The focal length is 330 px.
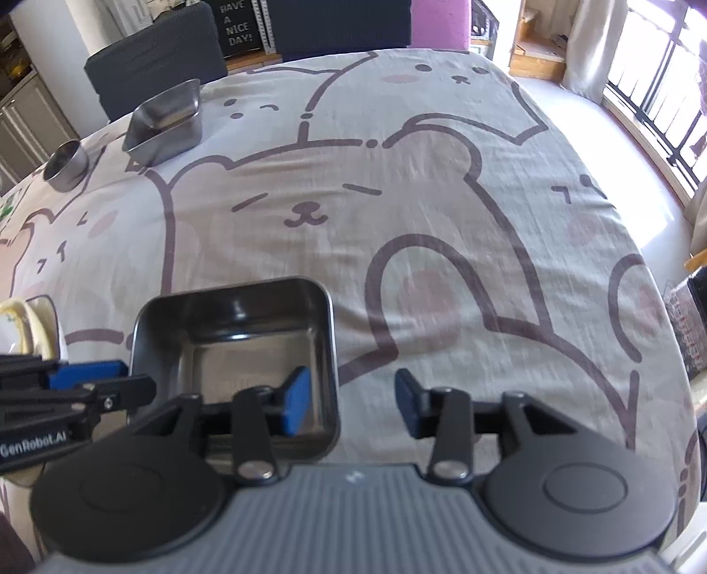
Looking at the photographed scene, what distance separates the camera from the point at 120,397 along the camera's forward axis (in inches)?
5.76

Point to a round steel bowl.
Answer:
[66, 166]

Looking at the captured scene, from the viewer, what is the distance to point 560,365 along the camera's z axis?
0.648ft

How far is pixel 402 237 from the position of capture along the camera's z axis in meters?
0.251

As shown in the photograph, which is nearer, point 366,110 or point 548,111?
point 366,110

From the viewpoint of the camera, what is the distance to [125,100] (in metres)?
0.626

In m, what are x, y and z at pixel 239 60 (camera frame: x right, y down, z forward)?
(-0.674, -1.416, 1.473)

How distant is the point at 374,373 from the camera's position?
208 mm

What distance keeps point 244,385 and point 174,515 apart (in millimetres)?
167

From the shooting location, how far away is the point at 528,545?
0.035 m

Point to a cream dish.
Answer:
(27,322)

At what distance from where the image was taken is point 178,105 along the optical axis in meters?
0.356

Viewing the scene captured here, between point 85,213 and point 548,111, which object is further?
point 548,111

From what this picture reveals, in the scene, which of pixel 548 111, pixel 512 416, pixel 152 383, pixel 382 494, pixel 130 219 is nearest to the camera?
pixel 382 494

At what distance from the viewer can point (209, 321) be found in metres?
0.203

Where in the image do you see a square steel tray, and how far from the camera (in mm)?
(230, 349), 211 mm

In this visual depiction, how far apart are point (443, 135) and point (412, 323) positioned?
0.211m

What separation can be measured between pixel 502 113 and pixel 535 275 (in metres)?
0.231

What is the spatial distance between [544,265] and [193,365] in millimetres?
275

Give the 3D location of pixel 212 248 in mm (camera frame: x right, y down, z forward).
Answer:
(-121, -44, 261)
